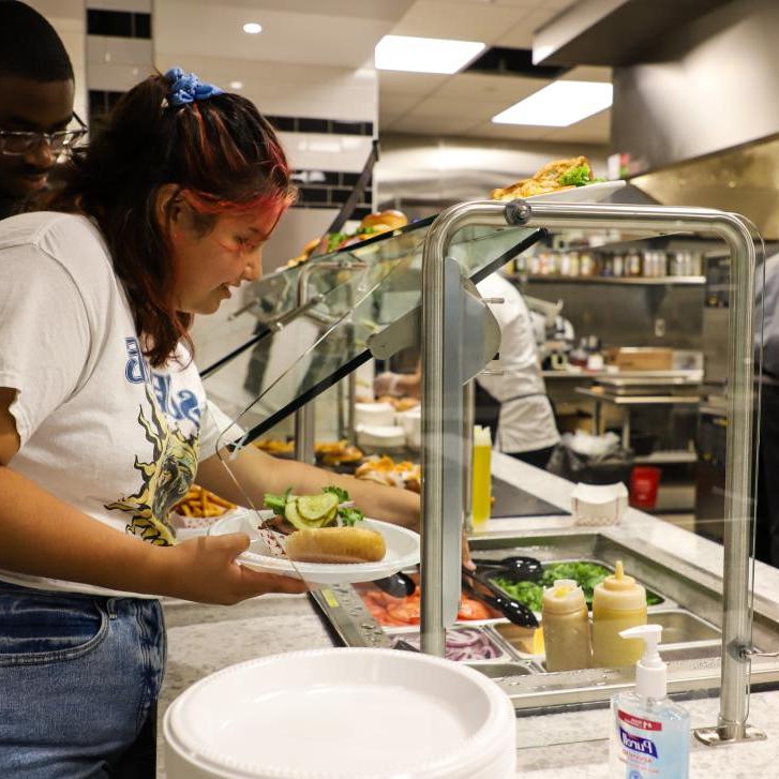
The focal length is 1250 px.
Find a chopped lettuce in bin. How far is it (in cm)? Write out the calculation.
Location: (562, 572)
Endpoints: (493, 583), (661, 598)
Apparent size = sqrt((661 - 493)^2 + (598 - 583)^2) = 169 px
Actual size ≈ 28.6 cm
Distance = focal length * actual size / apparent size = 1250 * 28.6 / 169 = 211.5 cm
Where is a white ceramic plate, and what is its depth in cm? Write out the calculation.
Location: (324, 570)
Endpoints: (209, 533), (417, 560)
Apparent size = sqrt((417 - 209)^2 + (560 - 533)^2) = 210 px
Actual size ≈ 24.6 cm
Distance = focal length * actual size / apparent size = 1250 * 24.6 / 210 = 146.4 cm
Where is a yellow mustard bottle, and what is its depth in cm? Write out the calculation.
Location: (618, 618)
Endpoints: (613, 667), (622, 560)
Apparent size = sqrt((622 - 613)^2 + (667 - 560)^2) = 107 px
Actual size ≈ 13.4 cm
Distance = focal length * actual size / apparent size = 1250 * 13.4 / 107 = 156.5 cm
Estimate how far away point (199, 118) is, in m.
1.44
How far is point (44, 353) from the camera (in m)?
1.31
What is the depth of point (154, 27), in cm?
418.7
